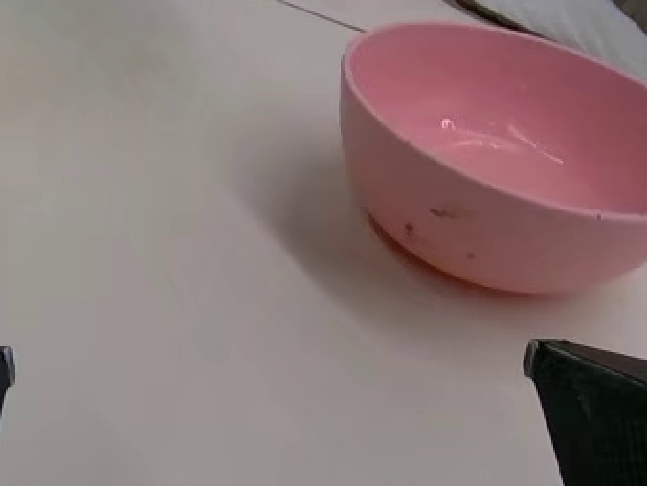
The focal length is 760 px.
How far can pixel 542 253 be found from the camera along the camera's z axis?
226 millimetres

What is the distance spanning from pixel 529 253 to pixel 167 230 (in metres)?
0.113

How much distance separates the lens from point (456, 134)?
0.316 meters

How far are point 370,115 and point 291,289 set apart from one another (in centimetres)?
5.7

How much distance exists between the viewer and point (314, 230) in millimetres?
265

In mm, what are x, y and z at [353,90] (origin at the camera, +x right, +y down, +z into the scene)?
(8, -46, 238)

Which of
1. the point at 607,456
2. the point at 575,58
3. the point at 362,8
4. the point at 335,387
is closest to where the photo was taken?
the point at 607,456

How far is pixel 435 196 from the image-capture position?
0.740 feet

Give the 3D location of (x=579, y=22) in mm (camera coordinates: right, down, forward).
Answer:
(136, -118, 438)

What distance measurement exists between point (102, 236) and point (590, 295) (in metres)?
0.167

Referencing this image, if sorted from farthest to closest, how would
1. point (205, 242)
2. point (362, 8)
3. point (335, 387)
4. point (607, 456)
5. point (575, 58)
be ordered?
point (362, 8)
point (575, 58)
point (205, 242)
point (335, 387)
point (607, 456)

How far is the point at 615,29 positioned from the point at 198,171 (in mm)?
259

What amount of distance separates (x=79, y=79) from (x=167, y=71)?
0.134 ft

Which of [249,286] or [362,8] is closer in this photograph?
[249,286]

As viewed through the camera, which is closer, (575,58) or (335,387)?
(335,387)

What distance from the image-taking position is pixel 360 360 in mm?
215

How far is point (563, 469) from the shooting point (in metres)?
0.097

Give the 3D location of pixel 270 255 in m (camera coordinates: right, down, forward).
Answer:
(-0.018, 0.004, 0.248)

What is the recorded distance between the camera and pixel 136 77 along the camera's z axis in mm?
328

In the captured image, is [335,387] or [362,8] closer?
[335,387]

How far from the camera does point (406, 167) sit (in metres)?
0.227

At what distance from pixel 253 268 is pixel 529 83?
0.144m

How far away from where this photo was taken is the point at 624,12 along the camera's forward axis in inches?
16.67
